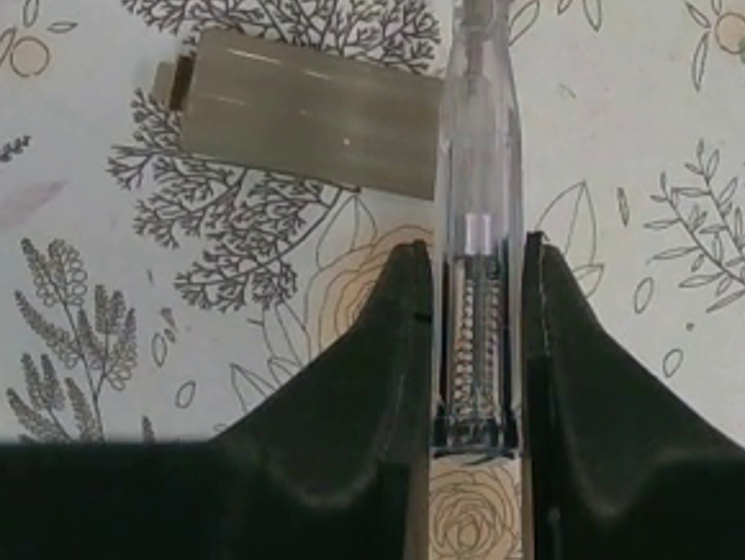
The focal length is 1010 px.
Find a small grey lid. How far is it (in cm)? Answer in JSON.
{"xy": [263, 104], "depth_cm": 18.9}
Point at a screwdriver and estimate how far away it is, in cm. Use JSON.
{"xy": [479, 147], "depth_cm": 13.4}
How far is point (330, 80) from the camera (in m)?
0.193
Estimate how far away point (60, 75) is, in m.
0.192
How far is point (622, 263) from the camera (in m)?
0.207
